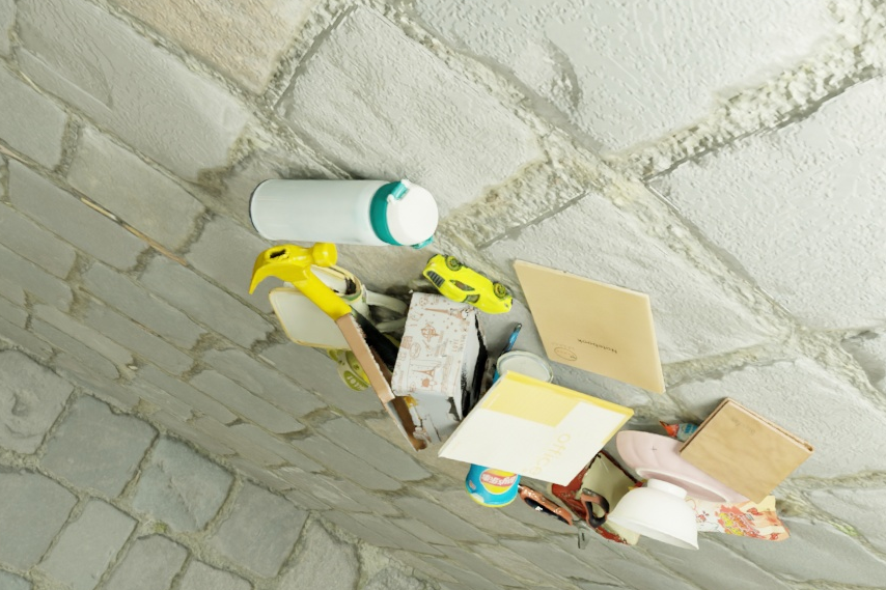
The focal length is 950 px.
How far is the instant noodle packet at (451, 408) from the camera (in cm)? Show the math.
Edge pixels: (404, 398), (477, 400)
Physical size across the line of sight ~ 10.1 cm
Size in pixels = sqrt((477 - 404)**2 + (400 - 398)**2) = 73 px
Distance from the camera = focal length * physical size / size in pixels = 950 * 10.1 / 73 = 131.4 cm
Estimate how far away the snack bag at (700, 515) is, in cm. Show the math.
Edge pixels: (615, 507), (788, 532)
Physical size across the line of sight ~ 24.1 cm
Size in pixels = sqrt((788 - 615)**2 + (532 - 507)**2) = 175 px
Distance from the camera = focal length * physical size / size in pixels = 950 * 24.1 / 175 = 130.8 cm
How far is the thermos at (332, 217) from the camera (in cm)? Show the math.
Edge pixels: (250, 207), (438, 215)
Physical size across the line of sight ~ 19.3 cm
Size in pixels = sqrt((438 - 250)**2 + (215 - 207)**2) = 188 px
Distance from the camera = focal length * physical size / size in pixels = 950 * 19.3 / 188 = 97.5 cm
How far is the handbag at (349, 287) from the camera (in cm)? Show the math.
Edge pixels: (270, 306), (406, 306)
Physical size across the line of sight ~ 17.7 cm
Size in pixels = 406 - 270 = 136 px
Distance from the camera = focal length * physical size / size in pixels = 950 * 17.7 / 136 = 123.6 cm
